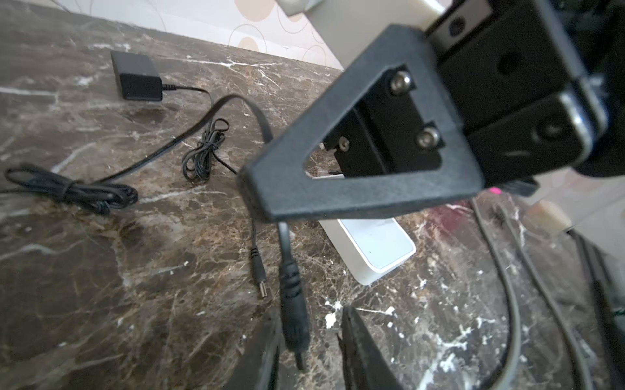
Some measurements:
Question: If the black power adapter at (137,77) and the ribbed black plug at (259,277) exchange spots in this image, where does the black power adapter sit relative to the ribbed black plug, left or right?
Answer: right

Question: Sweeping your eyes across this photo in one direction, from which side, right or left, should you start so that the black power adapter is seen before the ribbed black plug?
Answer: left

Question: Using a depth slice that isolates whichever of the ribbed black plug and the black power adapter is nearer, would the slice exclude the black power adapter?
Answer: yes

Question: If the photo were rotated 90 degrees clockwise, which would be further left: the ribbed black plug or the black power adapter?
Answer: the ribbed black plug

